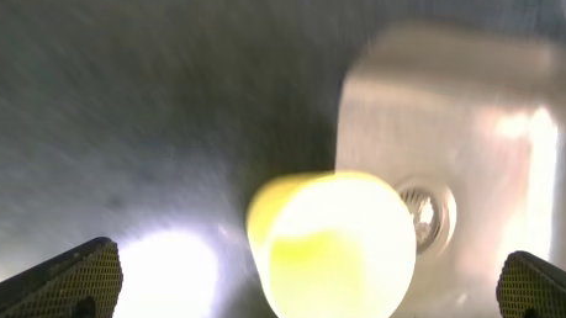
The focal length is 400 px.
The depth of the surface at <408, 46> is 28.8 centimetres.
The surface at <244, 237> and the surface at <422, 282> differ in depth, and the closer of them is the surface at <244, 237>.
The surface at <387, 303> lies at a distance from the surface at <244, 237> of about 9.5 centimetres.
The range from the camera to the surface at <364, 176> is 28.0 centimetres.
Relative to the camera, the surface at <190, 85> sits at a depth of 23.8 centimetres.
